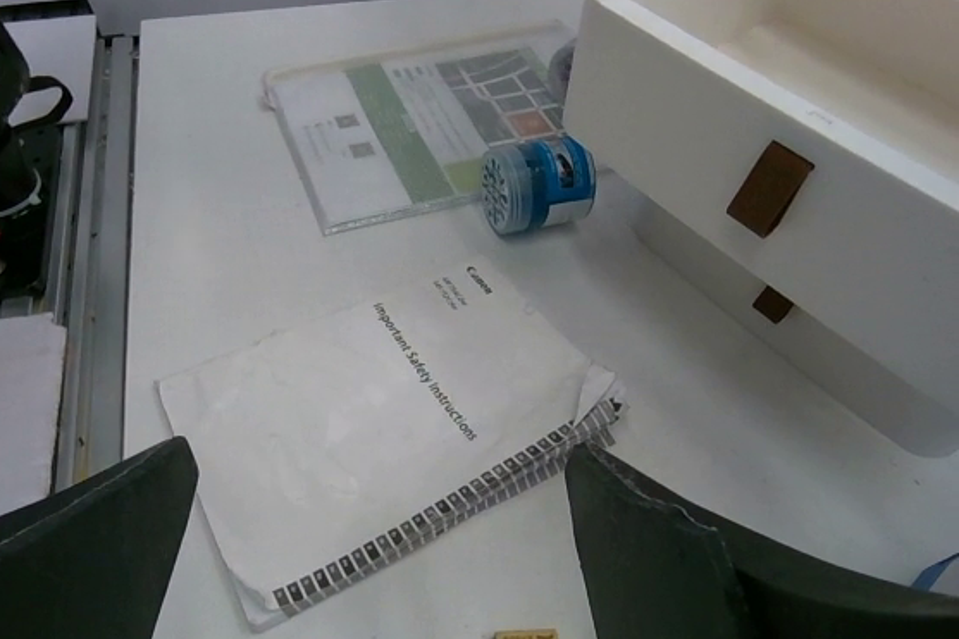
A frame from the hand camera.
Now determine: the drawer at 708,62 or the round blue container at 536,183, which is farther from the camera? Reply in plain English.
In terms of distance to the camera, between the drawer at 708,62 and the round blue container at 536,183 the larger belongs to the round blue container.
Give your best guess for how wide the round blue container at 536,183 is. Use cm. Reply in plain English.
The true width of the round blue container at 536,183 is 8.6 cm.
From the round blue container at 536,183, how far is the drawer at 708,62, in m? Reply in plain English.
The actual distance between the round blue container at 536,183 and the drawer at 708,62 is close to 0.217 m.
